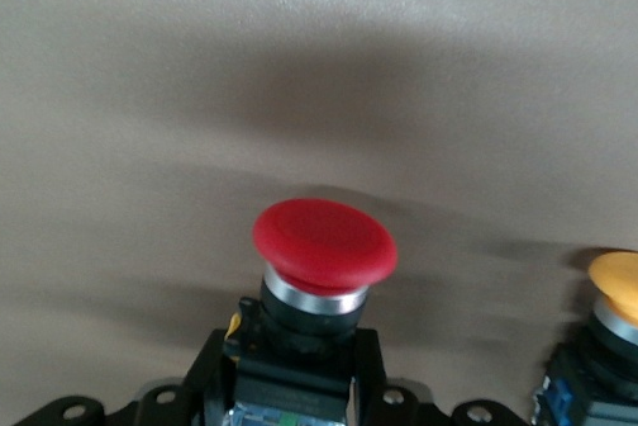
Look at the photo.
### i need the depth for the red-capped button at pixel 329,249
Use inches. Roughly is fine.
5 inches.

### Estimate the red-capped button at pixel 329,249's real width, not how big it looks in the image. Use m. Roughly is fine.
The red-capped button at pixel 329,249: about 0.04 meters.

